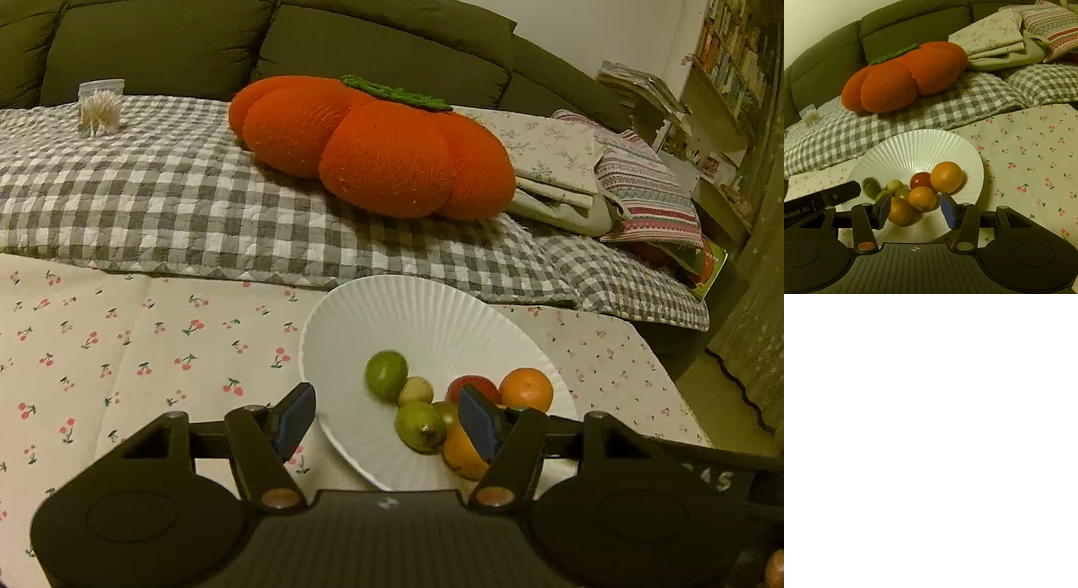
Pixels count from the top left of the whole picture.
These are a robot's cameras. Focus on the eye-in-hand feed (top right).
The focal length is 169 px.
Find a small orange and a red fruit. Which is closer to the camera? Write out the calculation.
Small orange: at (922, 198), depth ≈ 19.9 cm
Red fruit: at (921, 180), depth ≈ 22.5 cm
Depths: 19.9 < 22.5
Closer to the camera: small orange
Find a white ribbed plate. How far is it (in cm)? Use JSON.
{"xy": [915, 147], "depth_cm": 29.9}
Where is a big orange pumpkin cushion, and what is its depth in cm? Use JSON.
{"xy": [902, 76], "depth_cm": 31.3}
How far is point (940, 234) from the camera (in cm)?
15.7
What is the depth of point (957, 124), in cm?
32.2
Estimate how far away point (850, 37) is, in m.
0.705
